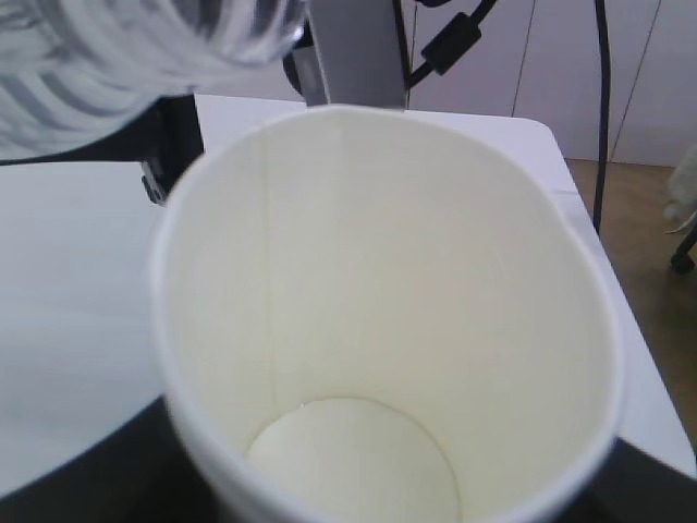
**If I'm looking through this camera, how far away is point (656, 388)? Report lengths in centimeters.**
about 25 cm

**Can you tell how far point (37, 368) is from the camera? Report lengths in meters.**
about 0.25 m

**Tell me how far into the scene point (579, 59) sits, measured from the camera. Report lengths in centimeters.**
about 174 cm

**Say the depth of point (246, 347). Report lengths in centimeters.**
about 11 cm

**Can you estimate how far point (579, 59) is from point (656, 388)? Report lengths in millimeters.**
about 1745 mm

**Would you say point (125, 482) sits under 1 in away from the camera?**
no

